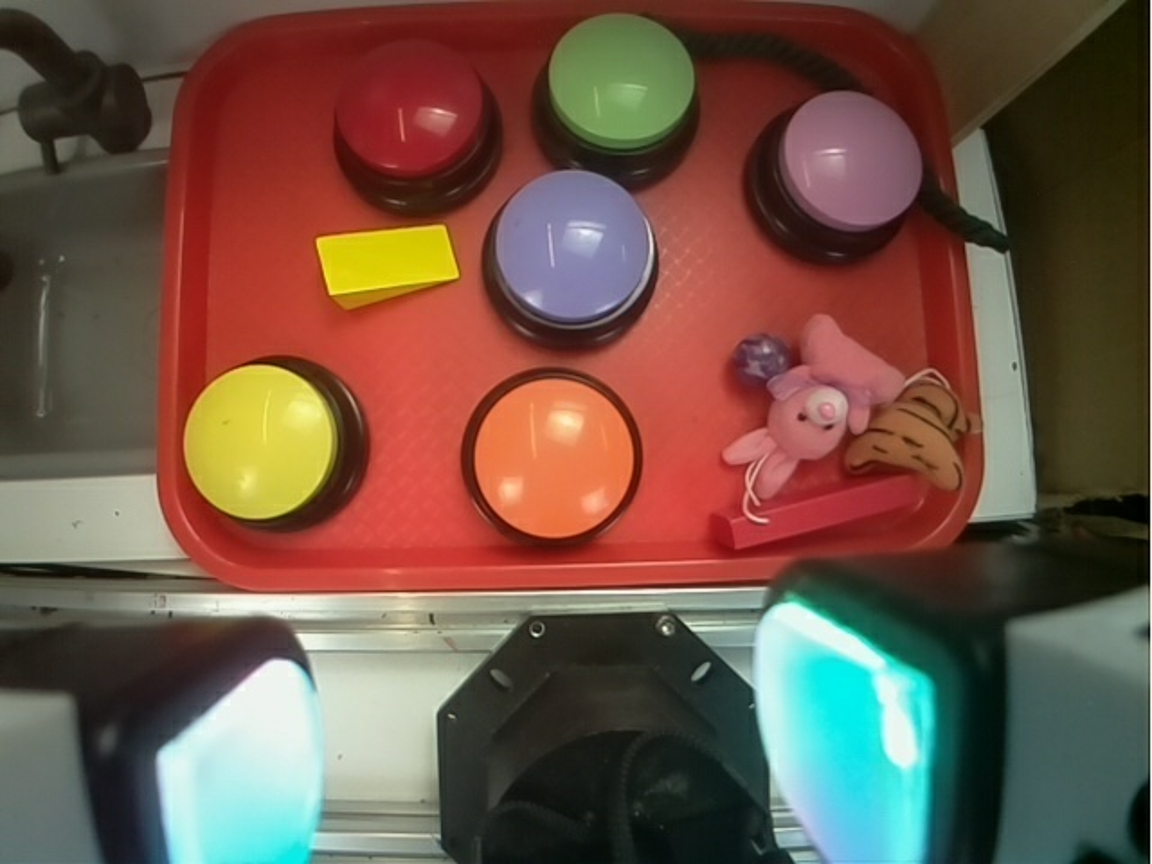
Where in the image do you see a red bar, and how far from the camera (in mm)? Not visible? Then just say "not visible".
(819, 517), 278 millimetres
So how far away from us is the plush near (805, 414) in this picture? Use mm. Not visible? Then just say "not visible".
274 millimetres
